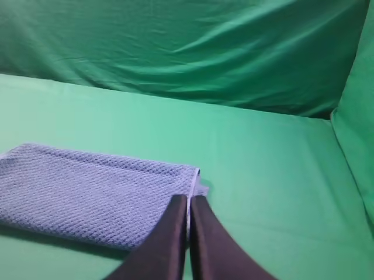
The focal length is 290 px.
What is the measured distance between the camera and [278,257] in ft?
1.53

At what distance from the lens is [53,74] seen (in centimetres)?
90.1

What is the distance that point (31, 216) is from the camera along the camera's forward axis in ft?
1.62

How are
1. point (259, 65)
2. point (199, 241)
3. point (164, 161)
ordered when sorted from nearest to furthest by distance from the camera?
point (199, 241) → point (164, 161) → point (259, 65)

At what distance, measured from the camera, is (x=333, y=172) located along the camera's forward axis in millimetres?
606

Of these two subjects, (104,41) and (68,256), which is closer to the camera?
(68,256)

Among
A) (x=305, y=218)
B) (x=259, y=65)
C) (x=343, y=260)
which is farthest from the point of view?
(x=259, y=65)

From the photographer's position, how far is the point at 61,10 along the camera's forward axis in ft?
2.53

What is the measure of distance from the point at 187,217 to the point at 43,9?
86.1 cm

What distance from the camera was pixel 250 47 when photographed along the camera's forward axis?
0.70 m

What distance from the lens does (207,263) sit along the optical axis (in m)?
0.07

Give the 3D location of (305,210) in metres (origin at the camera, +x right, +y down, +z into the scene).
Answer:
(0.219, 0.144, 0.534)

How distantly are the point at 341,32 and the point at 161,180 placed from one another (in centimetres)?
50.1

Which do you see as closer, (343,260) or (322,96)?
(343,260)

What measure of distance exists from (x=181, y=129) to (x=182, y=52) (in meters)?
0.21

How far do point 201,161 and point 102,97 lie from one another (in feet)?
1.22

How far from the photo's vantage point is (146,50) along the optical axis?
0.79 meters

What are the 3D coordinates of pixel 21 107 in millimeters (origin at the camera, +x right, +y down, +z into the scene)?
(-446, -68, 785)

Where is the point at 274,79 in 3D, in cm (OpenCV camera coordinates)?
(22.4, -13.8, 74.2)

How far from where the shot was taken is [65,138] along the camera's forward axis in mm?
687

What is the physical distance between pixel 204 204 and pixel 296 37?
0.66 meters

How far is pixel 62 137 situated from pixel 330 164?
613 millimetres
